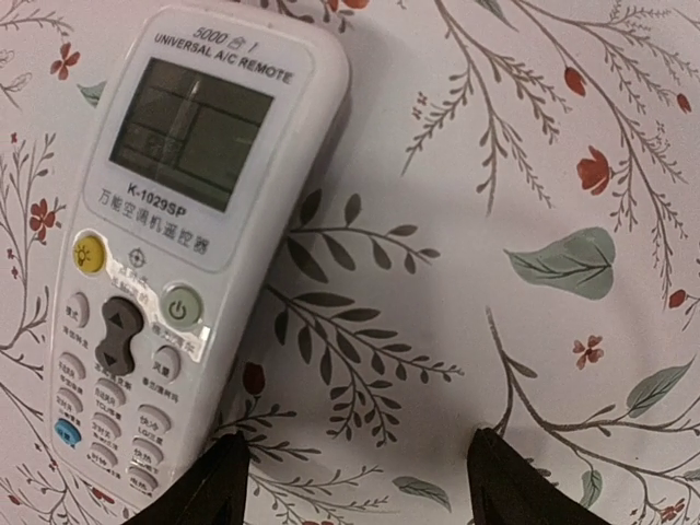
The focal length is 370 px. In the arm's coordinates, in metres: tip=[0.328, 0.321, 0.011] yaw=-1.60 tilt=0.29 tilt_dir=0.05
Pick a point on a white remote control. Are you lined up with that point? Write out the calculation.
White remote control: at (220, 104)
Where the gripper would land: (356, 449)
Error right in the picture ~ -0.023 m
Error up in the picture ~ 0.085 m
Picture right, in the arm's axes = (cos(yaw), sin(yaw)) = (cos(-1.60), sin(-1.60)) = (-0.029, -1.000)
Picture up, in the arm's axes = (-sin(yaw), cos(yaw)) = (1.000, -0.029)
Move = error right * picture right + error up * picture up = -0.023 * (-0.029, -1.000) + 0.085 * (1.000, -0.029) = (0.086, 0.021) m
Goal = tip + move = (0.328, 0.321) + (0.086, 0.021) = (0.414, 0.342) m
Length of the move = sqrt(0.086**2 + 0.021**2) = 0.089 m
Lined up (within 0.02 m)? 0.089 >= 0.02, so no
